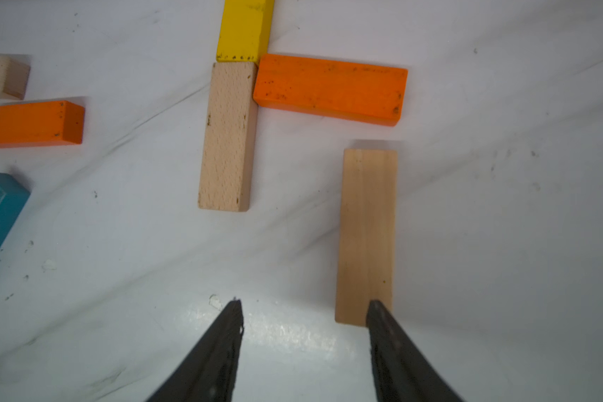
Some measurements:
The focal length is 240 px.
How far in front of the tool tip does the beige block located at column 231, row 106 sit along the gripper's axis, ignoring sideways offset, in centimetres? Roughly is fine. About 9 centimeters.
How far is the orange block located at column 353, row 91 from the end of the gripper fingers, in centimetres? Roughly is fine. It measures 11 centimeters.
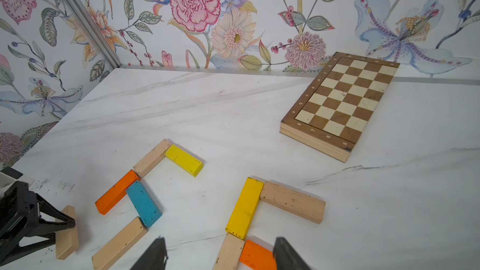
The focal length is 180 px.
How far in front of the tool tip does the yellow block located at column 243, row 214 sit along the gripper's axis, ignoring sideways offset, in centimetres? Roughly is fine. About 14 centimeters.
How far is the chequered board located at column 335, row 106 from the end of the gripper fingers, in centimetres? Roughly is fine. It measures 35 centimeters.
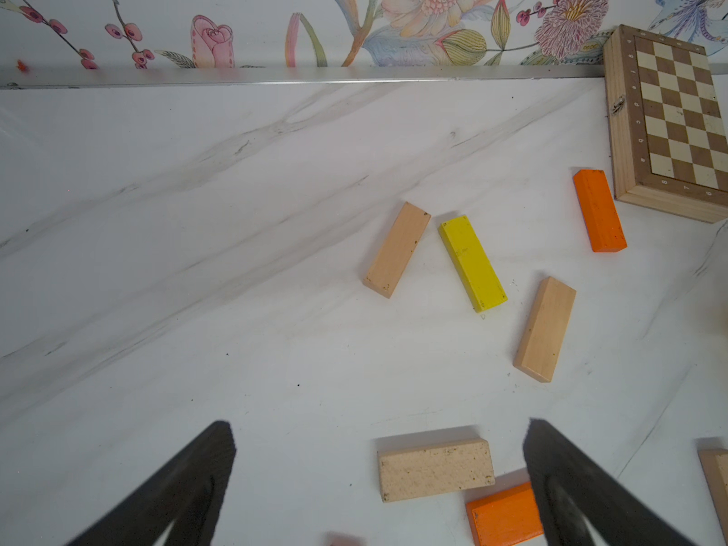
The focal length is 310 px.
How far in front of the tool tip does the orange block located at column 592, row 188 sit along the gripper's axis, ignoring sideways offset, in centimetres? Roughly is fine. About 27 centimeters.
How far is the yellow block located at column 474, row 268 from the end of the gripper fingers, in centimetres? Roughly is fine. It measures 22 centimeters.
